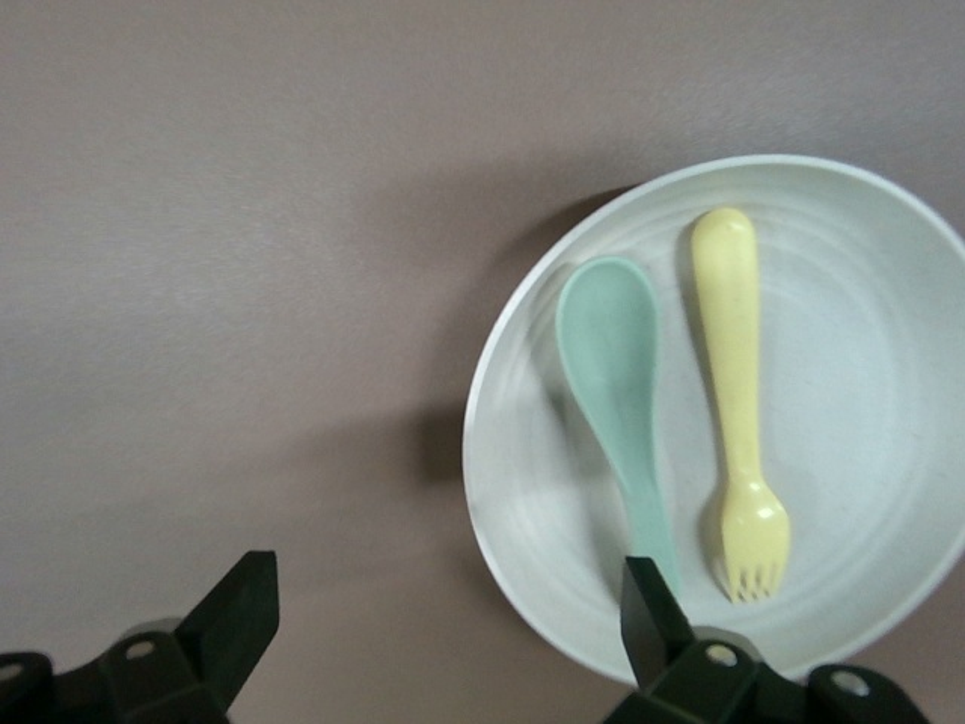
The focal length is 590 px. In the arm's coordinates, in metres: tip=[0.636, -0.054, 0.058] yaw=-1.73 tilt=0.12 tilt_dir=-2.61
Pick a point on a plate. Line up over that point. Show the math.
Plate: at (863, 264)
Going straight down, the gripper lands at: (447, 497)
Offset right in the image ≈ 0.156 m
Offset up in the image ≈ 0.088 m
Image right, in the arm's axes = (cos(yaw), sin(yaw)) = (cos(-1.73), sin(-1.73)) = (-0.159, -0.987)
Image up, in the arm's axes = (-sin(yaw), cos(yaw)) = (0.987, -0.159)
Move = offset right · image right + offset up · image up = 0.156 · (-0.159, -0.987) + 0.088 · (0.987, -0.159) = (0.062, -0.168) m
New position = tip + move = (0.636, -0.054) + (0.062, -0.168) = (0.698, -0.222) m
Length of the move = √(0.062² + (-0.168)²) = 0.179 m
Lined up before the move (within 0.02 m)? 0.179 ≥ 0.02, so no
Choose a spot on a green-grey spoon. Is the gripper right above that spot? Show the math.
Green-grey spoon: at (608, 305)
Going straight down, the gripper lands at: (447, 497)
Offset right in the image ≈ 0.056 m
Offset up in the image ≈ 0.076 m
Image right, in the arm's axes = (cos(yaw), sin(yaw)) = (cos(-1.73), sin(-1.73)) = (-0.159, -0.987)
Image up, in the arm's axes = (-sin(yaw), cos(yaw)) = (0.987, -0.159)
Move = offset right · image right + offset up · image up = 0.056 · (-0.159, -0.987) + 0.076 · (0.987, -0.159) = (0.066, -0.067) m
New position = tip + move = (0.636, -0.054) + (0.066, -0.067) = (0.702, -0.121) m
Length of the move = √(0.066² + (-0.067)²) = 0.094 m
Lined up (within 0.02 m)? 0.094 ≥ 0.02, so no
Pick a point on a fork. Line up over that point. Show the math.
Fork: at (756, 524)
Going straight down, the gripper lands at: (447, 497)
Offset right in the image ≈ 0.119 m
Offset up in the image ≈ -0.011 m
Image right, in the arm's axes = (cos(yaw), sin(yaw)) = (cos(-1.73), sin(-1.73)) = (-0.159, -0.987)
Image up, in the arm's axes = (-sin(yaw), cos(yaw)) = (0.987, -0.159)
Move = offset right · image right + offset up · image up = 0.119 · (-0.159, -0.987) + (-0.011) · (0.987, -0.159) = (-0.030, -0.116) m
New position = tip + move = (0.636, -0.054) + (-0.030, -0.116) = (0.606, -0.170) m
Length of the move = √((-0.030)² + (-0.116)²) = 0.120 m
Lined up before the move (within 0.02 m)? 0.120 ≥ 0.02, so no
